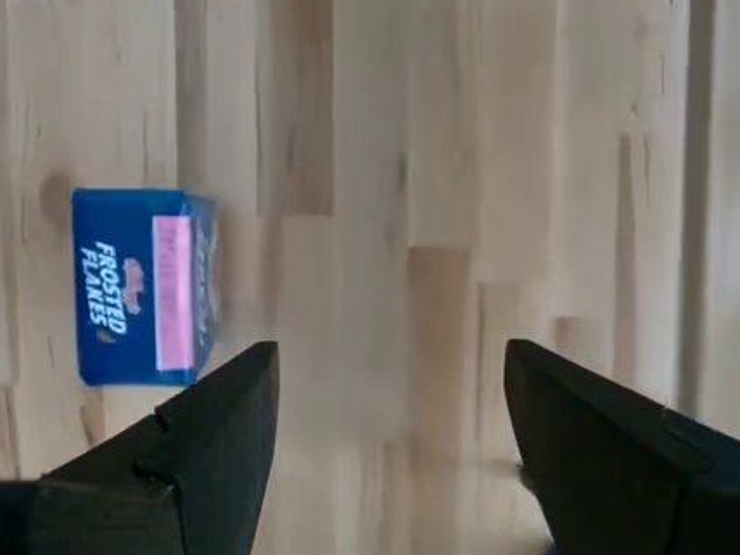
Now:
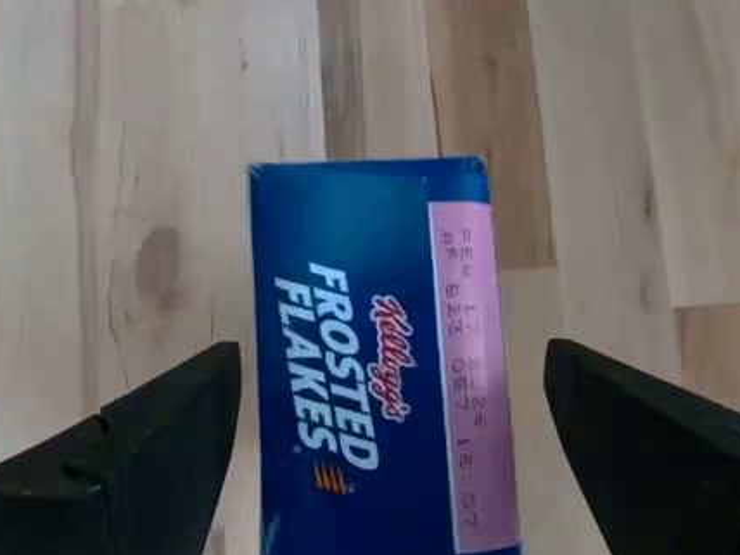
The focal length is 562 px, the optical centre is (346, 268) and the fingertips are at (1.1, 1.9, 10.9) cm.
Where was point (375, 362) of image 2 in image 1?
[125, 288]
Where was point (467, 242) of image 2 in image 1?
[173, 235]
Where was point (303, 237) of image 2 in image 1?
[94, 229]
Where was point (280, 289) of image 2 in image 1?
[83, 253]
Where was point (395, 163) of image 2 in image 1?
[142, 195]
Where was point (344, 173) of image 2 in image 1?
[120, 197]
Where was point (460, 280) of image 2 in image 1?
[167, 252]
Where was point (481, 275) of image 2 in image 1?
[178, 251]
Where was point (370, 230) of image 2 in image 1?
[126, 228]
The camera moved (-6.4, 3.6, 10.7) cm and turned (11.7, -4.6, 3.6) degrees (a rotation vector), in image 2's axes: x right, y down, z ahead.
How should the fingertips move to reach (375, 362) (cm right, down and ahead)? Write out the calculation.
Match in image 1: (125, 288)
Lens distortion: small
With the camera's turn undone = (125, 288) rotated by (-11.7, 4.6, -3.6) degrees = (175, 416)
Shift in x = 175 − 375 = -200 px
Pixels from centre = 175 − 346 = -171 px
Depth = (focal length × move right − pixels from centre × move ahead) / shift = (562 × (-6.4) − (-171) × 10.7) / (-200) = (-3596.8 − (-1829.7)) / (-200) = -1767.1 / (-200) = 8.8 cm
Right of the camera = (x − centre x) × depth / focal length = (375 − 346) × 8.8 / 562 = 0.5 cm
Down from the camera = (y − centre y) × depth / focal length = (362 − 268) × 8.8 / 562 = 1.5 cm
From the fingertips = (right, down, depth) − fingertips = (0.5, 1.5, 8.8) − (1.1, 1.9, 10.9) = (-0.6, -0.4, -2.1) cm
Is that point where the fingertips would close? maybe
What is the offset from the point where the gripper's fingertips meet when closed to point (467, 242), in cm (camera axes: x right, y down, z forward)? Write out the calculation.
Match in image 1: (173, 235)
Lens distortion: small
With the camera's turn undone = (173, 235) rotated by (-11.7, 4.6, -3.6) degrees = (222, 359)
Shift in x = 222 − 467 = -245 px
Pixels from centre = 222 − 346 = -124 px
Depth = (focal length × move right − pixels from centre × move ahead) / shift = (562 × (-6.4) − (-124) × 10.7) / (-245) = (-3596.8 − (-1326.8)) / (-245) = -2270 / (-245) = 9.3 cm
Right of the camera = (x − centre x) × depth / focal length = (467 − 346) × 9.3 / 562 = 2.0 cm
Down from the camera = (y − centre y) × depth / focal length = (242 − 268) × 9.3 / 562 = -0.4 cm
From the fingertips = (right, down, depth) − fingertips = (2.0, -0.4, 9.3) − (1.1, 1.9, 10.9) = (0.9, -2.3, -1.6) cm
Is that point where the fingertips would close? no
